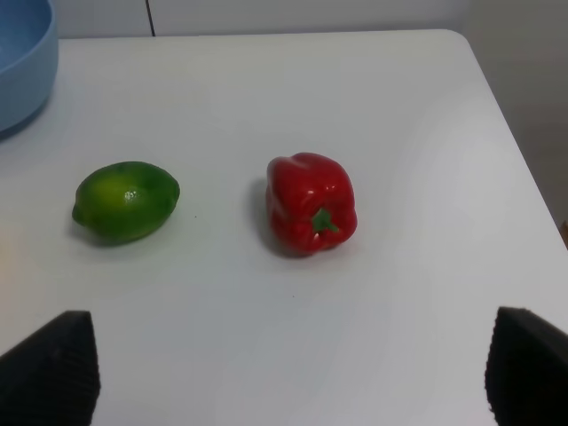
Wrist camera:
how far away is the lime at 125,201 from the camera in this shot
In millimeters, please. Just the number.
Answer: 418
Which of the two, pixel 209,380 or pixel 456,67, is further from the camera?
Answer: pixel 456,67
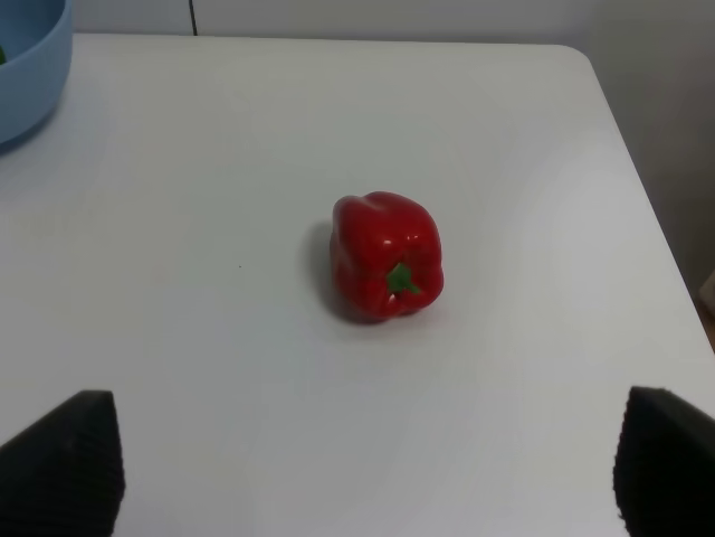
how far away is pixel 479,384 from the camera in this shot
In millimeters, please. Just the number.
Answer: 422
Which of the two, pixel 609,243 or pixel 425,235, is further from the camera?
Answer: pixel 609,243
